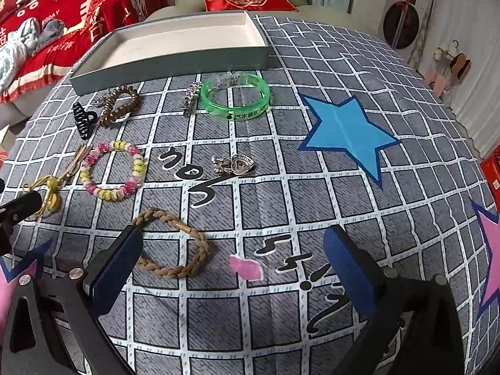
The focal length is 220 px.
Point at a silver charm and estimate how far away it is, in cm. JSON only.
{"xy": [239, 165], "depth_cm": 17.6}
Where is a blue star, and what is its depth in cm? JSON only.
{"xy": [343, 127], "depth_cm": 20.4}
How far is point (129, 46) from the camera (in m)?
0.343
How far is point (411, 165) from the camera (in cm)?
17.5
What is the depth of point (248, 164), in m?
0.177
